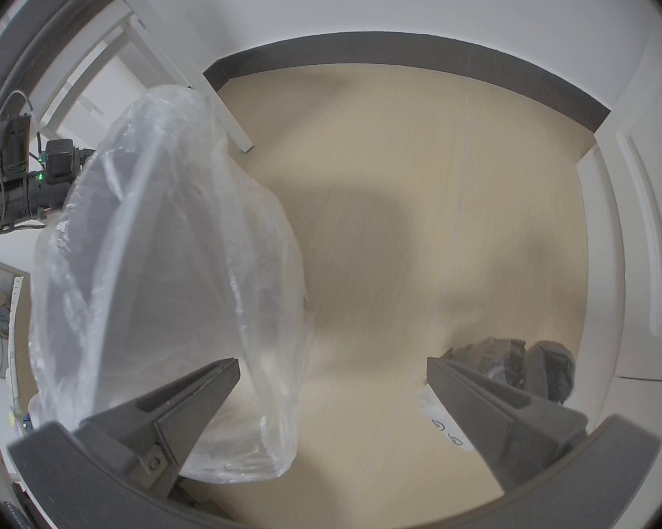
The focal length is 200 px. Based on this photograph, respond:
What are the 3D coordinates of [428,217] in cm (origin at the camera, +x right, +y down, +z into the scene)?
(14.0, -6.7, 27.3)

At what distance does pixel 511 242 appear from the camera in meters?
0.24

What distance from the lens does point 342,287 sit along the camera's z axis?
277 millimetres

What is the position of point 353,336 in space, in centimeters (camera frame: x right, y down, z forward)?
(3.0, 9.3, 25.5)

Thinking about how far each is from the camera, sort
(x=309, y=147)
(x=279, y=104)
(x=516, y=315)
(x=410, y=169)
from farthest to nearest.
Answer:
(x=279, y=104) → (x=309, y=147) → (x=410, y=169) → (x=516, y=315)

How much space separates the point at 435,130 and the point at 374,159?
14.0cm

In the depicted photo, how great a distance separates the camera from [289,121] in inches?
15.44

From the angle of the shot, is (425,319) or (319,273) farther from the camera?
(319,273)

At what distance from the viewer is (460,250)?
9.91 inches

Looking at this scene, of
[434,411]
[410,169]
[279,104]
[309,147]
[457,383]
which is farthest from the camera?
[279,104]

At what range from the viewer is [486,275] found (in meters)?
0.23

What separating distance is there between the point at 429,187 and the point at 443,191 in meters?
0.02

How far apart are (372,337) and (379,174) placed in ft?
0.81

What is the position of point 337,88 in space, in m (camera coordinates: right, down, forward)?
(0.016, -0.423, 0.396)

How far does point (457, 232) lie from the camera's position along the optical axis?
10.18 inches

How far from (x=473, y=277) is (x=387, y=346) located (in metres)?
0.15

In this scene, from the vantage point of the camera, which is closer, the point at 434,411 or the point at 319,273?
the point at 434,411

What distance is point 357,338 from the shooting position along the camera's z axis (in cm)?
25.3

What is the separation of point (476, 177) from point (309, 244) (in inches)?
11.47

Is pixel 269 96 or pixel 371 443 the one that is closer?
pixel 371 443

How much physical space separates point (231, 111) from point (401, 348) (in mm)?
712

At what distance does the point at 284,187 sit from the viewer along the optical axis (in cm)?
34.2

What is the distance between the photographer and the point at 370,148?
32.5cm
